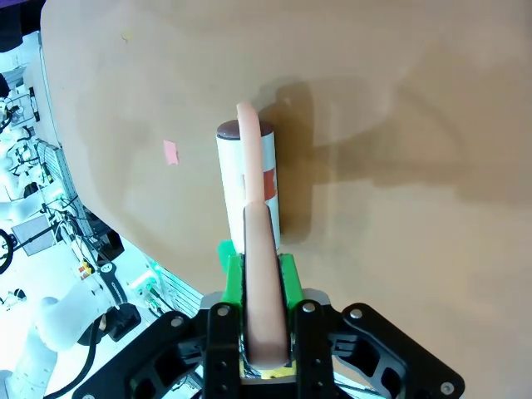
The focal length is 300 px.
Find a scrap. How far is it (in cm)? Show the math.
Location: (171, 151)
Edges: (169, 140), (173, 164)
Apparent size = √((173 - 169)² + (164 - 140)²) = 24 px
True size ≈ 2.9 cm
Distance from the camera = focal length × true size / apparent size = 300 × 2.9 / 24 = 36.2 cm
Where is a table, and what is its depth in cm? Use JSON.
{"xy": [399, 166], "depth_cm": 17.1}
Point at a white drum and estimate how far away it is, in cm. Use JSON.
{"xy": [232, 181], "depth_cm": 21.4}
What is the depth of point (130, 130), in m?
0.385
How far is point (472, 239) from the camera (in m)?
0.156
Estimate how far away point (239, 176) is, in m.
0.208
